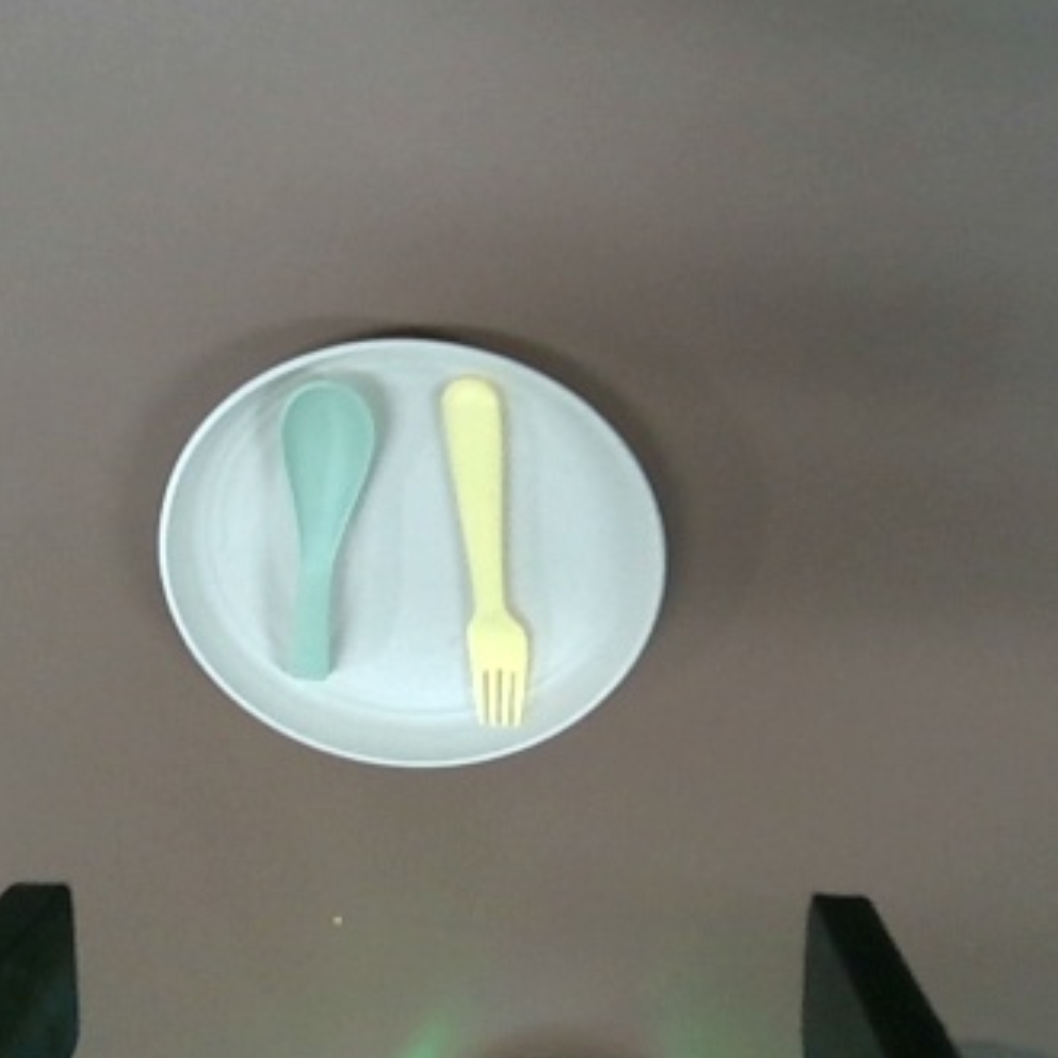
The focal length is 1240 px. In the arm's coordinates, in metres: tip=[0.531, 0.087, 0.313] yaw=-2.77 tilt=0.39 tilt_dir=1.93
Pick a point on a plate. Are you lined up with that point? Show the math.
Plate: pixel (586, 548)
Where the gripper would land: (493, 257)
Error right in the image ≈ 0.035 m
Error up in the image ≈ -0.122 m
Image right, in the arm's axes = (cos(yaw), sin(yaw)) = (cos(-2.77), sin(-2.77)) = (-0.932, -0.363)
Image up, in the arm's axes = (-sin(yaw), cos(yaw)) = (0.363, -0.932)
Move = error right * image right + error up * image up = 0.035 * (-0.932, -0.363) + (-0.122) * (0.363, -0.932) = (-0.077, 0.101) m
New position = tip + move = (0.531, 0.087) + (-0.077, 0.101) = (0.454, 0.188) m
Length of the move = sqrt((-0.077)^2 + 0.101^2) = 0.127 m
Lined up (within 0.02 m)? 0.127 >= 0.02, so no
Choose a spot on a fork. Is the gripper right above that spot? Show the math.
Fork: pixel (471, 410)
Where the gripper would land: (493, 257)
Error right in the image ≈ -0.010 m
Error up in the image ≈ -0.056 m
Image right, in the arm's axes = (cos(yaw), sin(yaw)) = (cos(-2.77), sin(-2.77)) = (-0.932, -0.363)
Image up, in the arm's axes = (-sin(yaw), cos(yaw)) = (0.363, -0.932)
Move = error right * image right + error up * image up = -0.010 * (-0.932, -0.363) + (-0.056) * (0.363, -0.932) = (-0.011, 0.056) m
New position = tip + move = (0.531, 0.087) + (-0.011, 0.056) = (0.520, 0.143) m
Length of the move = sqrt((-0.011)^2 + 0.056^2) = 0.057 m
Lined up (within 0.02 m)? 0.057 >= 0.02, so no
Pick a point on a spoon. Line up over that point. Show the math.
Spoon: pixel (330, 433)
Where the gripper would land: (493, 257)
Error right in the image ≈ -0.064 m
Error up in the image ≈ -0.064 m
Image right, in the arm's axes = (cos(yaw), sin(yaw)) = (cos(-2.77), sin(-2.77)) = (-0.932, -0.363)
Image up, in the arm's axes = (-sin(yaw), cos(yaw)) = (0.363, -0.932)
Move = error right * image right + error up * image up = -0.064 * (-0.932, -0.363) + (-0.064) * (0.363, -0.932) = (0.036, 0.083) m
New position = tip + move = (0.531, 0.087) + (0.036, 0.083) = (0.567, 0.170) m
Length of the move = sqrt(0.036^2 + 0.083^2) = 0.090 m
Lined up before the move (within 0.02 m)? 0.090 >= 0.02, so no
